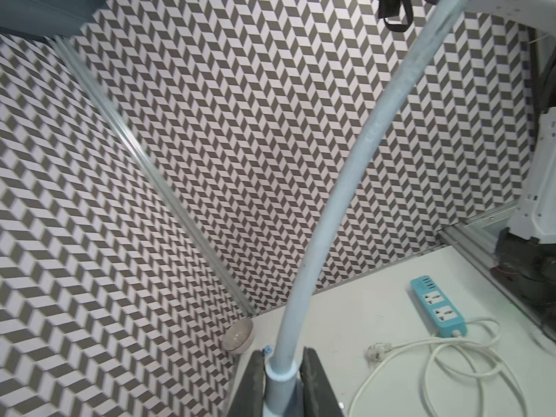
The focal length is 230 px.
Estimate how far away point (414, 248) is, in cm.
76.1
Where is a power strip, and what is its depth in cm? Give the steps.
Position in the image: (438, 306)
Endpoints: (420, 276), (454, 331)
Span in pixels = √((454 - 420)² + (331 - 276)²) = 65 px
Real span ≈ 13.9 cm
Depth = focal length · real span / span in pixels = 230 · 13.9 / 65 = 49.2 cm
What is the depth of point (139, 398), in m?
0.450
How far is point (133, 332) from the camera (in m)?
0.486
